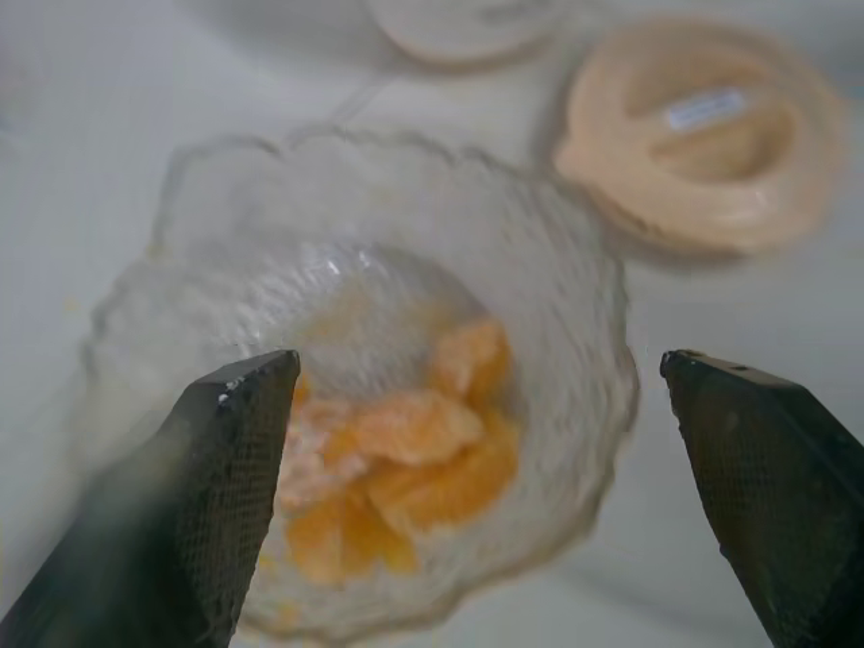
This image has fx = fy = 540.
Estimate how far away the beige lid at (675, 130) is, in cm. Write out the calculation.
Actual size: about 13.4 cm
Endpoints: (568, 107), (840, 166)
Size in the image = sqrt((840 - 568)^2 + (166 - 107)^2) = 278 px
Depth = focal length * actual size / size in the image = 540 * 13.4 / 278 = 26.0 cm
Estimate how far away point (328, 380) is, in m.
0.24
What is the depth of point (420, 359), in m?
0.24
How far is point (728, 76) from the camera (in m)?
0.27
